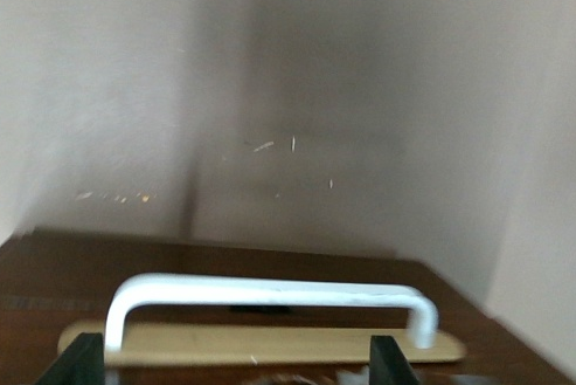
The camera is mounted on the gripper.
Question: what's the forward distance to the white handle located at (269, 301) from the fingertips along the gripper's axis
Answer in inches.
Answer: 2.2 inches

